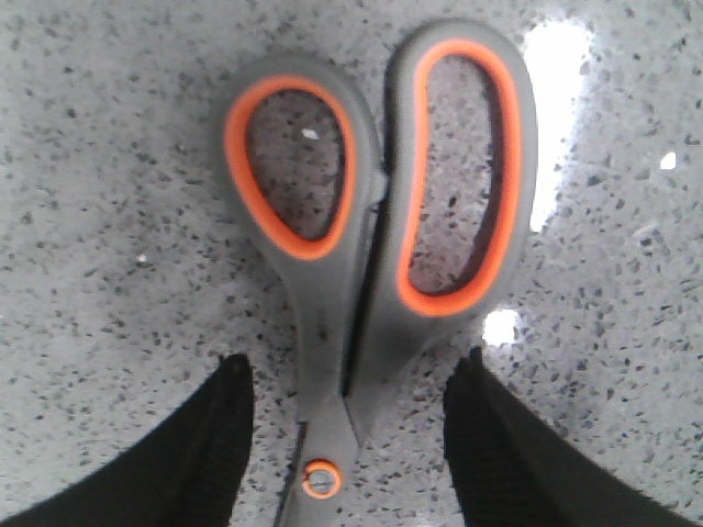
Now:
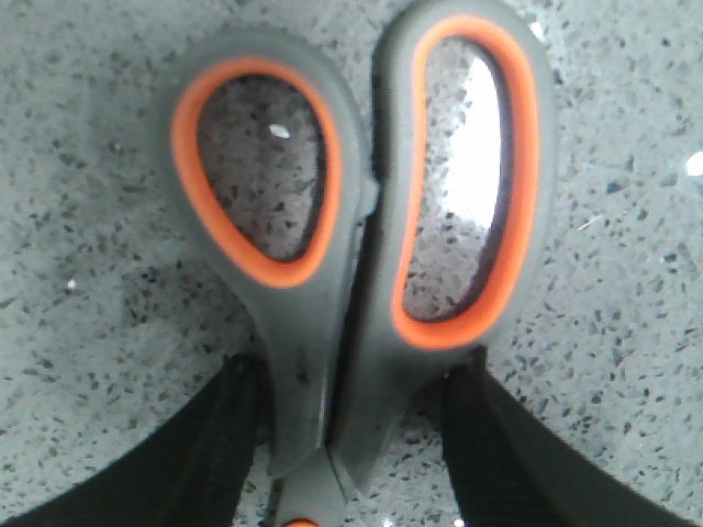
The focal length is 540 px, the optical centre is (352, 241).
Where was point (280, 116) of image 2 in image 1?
[311, 122]
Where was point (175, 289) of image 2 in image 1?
[224, 263]
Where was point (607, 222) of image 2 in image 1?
[589, 210]
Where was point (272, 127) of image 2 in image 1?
[304, 131]
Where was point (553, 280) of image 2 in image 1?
[541, 260]
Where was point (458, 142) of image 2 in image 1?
[458, 142]
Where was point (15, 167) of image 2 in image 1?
[102, 163]
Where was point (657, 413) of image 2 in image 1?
[637, 381]
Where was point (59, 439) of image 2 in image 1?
[127, 387]
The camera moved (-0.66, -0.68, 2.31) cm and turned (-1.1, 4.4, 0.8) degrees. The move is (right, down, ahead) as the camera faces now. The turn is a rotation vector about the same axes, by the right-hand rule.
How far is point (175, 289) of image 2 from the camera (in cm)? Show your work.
Same point in image 1: (224, 263)
Lens distortion: small
With the camera's turn undone = (224, 263) rotated by (1.1, -4.4, -0.8) degrees = (180, 255)
Parallax in y = 255 − 289 = -34 px
Pixels from centre = 255 − 241 = 14 px
Depth = (focal length × move down − pixels from centre × move ahead) / parallax = (540 × (-0.68) − 14 × 2.31) / (-34) = (-367.2 − 32.34) / (-34) = -399.54 / (-34) = 11.8 cm
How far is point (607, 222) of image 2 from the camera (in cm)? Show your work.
Same point in image 1: (589, 210)
Lens distortion: small
With the camera's turn undone = (589, 210) rotated by (1.1, -4.4, -0.8) degrees = (541, 198)
Parallax in x = 541 − 607 = -66 px
Pixels from centre = 541 − 352 = 189 px
Depth = (focal length × move right − pixels from centre × move ahead) / parallax = (540 × (-0.66) − 189 × 2.31) / (-66) = (-356.4 − 436.59) / (-66) = -792.99 / (-66) = 12.0 cm
